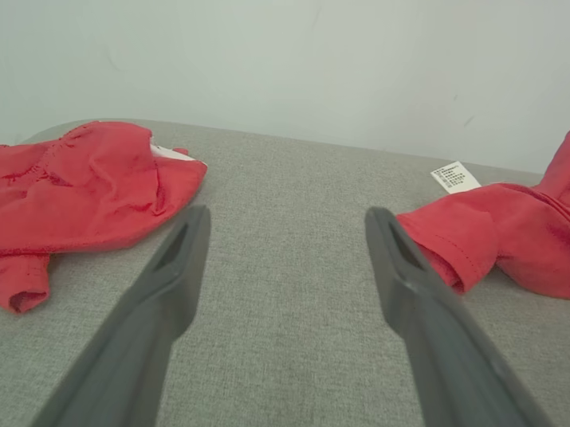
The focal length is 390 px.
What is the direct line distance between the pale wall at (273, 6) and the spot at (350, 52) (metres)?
0.131
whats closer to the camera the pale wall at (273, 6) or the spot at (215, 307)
spot at (215, 307)
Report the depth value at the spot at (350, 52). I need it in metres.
0.579
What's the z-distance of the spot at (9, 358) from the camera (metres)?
0.193
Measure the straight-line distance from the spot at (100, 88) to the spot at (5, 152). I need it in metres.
0.343
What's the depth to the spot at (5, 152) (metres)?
0.326
